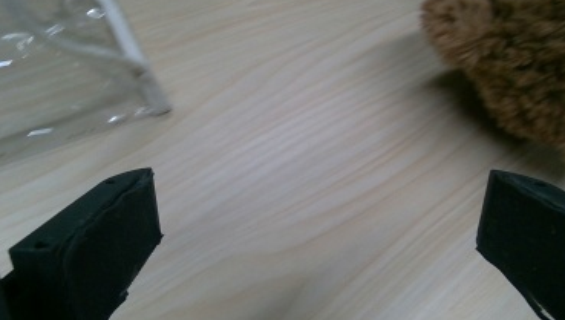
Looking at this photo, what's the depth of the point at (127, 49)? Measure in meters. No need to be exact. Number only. 0.22
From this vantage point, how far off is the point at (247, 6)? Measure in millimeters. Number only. 261
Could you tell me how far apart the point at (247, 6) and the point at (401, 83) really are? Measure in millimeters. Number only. 133
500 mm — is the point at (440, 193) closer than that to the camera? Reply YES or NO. YES
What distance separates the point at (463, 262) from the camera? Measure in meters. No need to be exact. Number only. 0.17
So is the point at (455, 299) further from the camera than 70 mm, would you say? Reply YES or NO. YES
